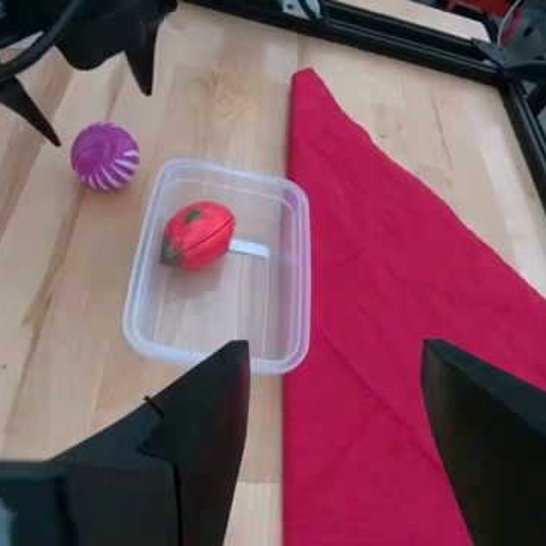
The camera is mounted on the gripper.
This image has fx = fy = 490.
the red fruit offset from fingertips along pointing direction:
25.2 cm
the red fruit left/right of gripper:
left
